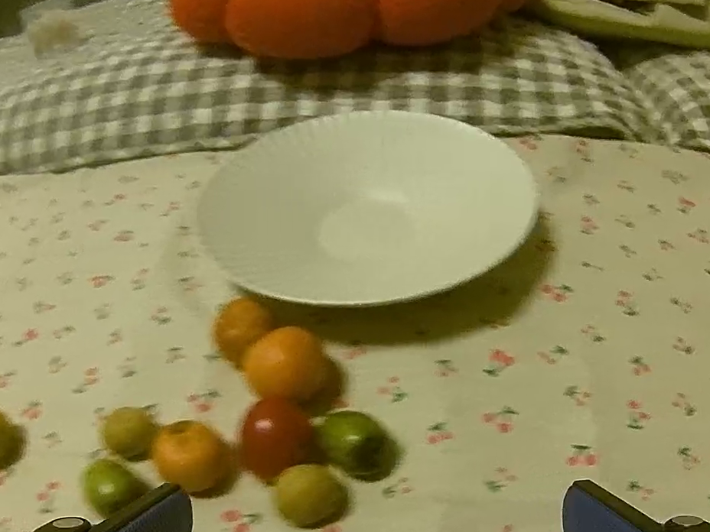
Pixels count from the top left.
### Would a person facing the camera need to reach to their left to get the cherry-print cloth at 665,344?
yes

### Going left to right through the image, is the dark green fruit at 112,485 the first of the red tomato at 278,434 and the dark green fruit at 112,485 you would count?
yes

### If a strip of tape covers one side edge of the picture far enough to hide the red tomato at 278,434 but not the dark green fruit at 112,485, which edge is it on: right or left?
right

